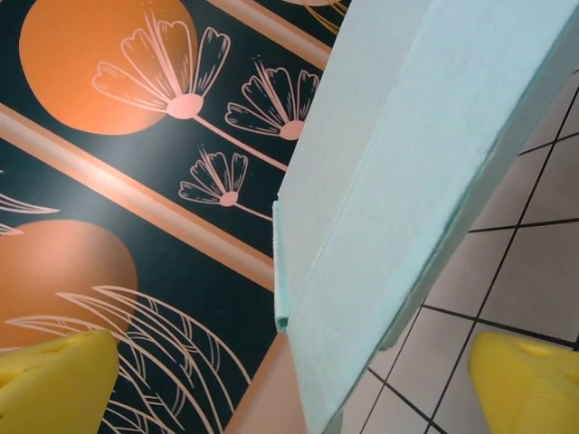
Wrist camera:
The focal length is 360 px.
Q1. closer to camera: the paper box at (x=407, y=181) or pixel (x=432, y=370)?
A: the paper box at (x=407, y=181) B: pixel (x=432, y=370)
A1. A: the paper box at (x=407, y=181)

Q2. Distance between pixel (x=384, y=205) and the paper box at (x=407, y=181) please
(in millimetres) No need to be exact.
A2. 8 millimeters.

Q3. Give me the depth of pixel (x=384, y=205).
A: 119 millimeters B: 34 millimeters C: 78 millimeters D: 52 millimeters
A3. C: 78 millimeters

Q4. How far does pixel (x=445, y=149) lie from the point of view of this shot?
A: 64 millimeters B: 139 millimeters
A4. A: 64 millimeters

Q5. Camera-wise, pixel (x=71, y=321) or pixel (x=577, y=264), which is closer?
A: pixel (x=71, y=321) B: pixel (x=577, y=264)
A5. B: pixel (x=577, y=264)

